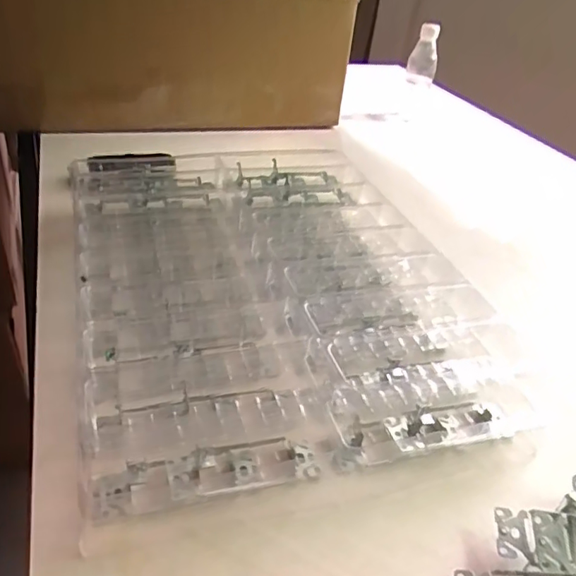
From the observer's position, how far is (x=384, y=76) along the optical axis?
4.190ft

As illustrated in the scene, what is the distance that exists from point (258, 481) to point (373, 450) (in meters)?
0.095

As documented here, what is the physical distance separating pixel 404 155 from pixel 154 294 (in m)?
0.709

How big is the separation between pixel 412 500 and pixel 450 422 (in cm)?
8.5

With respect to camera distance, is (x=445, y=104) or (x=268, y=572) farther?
(x=445, y=104)

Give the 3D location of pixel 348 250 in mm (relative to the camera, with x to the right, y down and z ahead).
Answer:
(63, -40, 558)

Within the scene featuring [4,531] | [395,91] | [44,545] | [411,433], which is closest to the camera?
[44,545]

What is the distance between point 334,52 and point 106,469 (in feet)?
2.288

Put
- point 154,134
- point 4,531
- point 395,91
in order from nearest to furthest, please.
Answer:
point 154,134 < point 4,531 < point 395,91

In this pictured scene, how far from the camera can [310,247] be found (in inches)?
21.69

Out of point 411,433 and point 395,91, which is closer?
point 411,433

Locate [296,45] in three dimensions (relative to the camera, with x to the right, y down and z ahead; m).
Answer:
(0.011, -0.343, 0.754)

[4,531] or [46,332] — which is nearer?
[46,332]

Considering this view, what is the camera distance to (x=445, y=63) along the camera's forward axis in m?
0.987

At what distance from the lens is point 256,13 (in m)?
0.631

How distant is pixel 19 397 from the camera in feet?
3.374

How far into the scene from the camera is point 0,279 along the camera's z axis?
0.877 metres

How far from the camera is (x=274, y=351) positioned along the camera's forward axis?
0.413 meters

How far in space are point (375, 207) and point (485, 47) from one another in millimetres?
630

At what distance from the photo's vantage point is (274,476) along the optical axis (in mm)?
365

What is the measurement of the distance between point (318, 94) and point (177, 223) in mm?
431

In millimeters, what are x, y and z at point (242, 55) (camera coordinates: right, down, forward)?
(-60, -307, 703)

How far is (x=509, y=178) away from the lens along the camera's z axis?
1.103 meters
